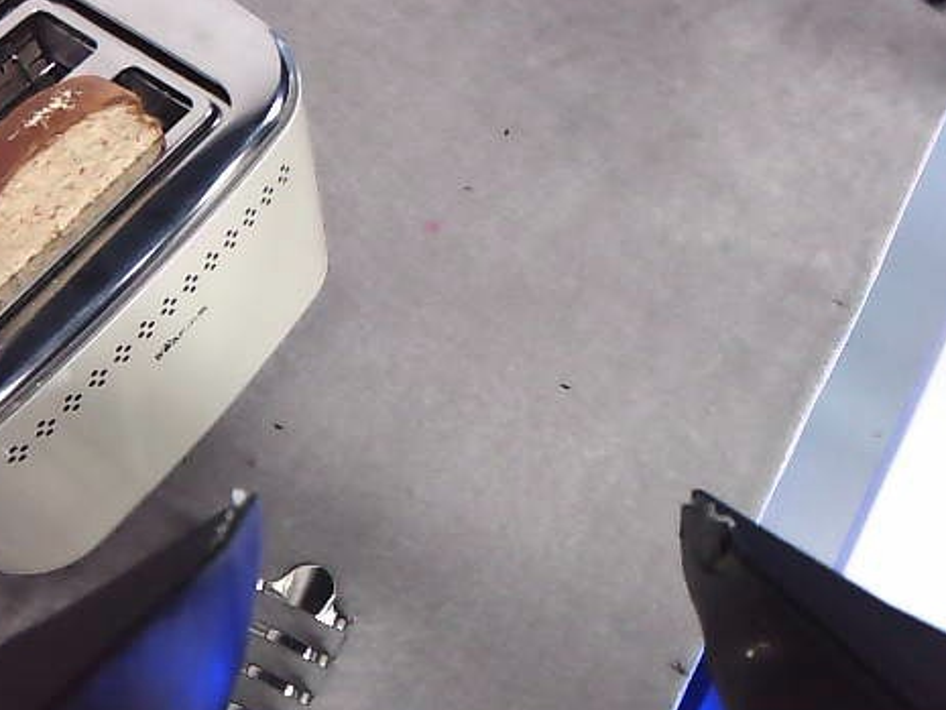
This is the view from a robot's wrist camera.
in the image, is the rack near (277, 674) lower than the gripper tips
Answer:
Yes.
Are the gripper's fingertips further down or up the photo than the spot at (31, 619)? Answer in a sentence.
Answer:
In the photo, the gripper's fingertips appear further up.
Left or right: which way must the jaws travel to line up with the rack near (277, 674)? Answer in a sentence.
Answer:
The answer is left.
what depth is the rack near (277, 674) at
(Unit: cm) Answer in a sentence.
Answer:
It's about 46.4 cm away.
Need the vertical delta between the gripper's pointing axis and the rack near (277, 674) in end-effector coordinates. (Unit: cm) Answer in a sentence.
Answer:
The rack near (277, 674) is 24.8 cm down.
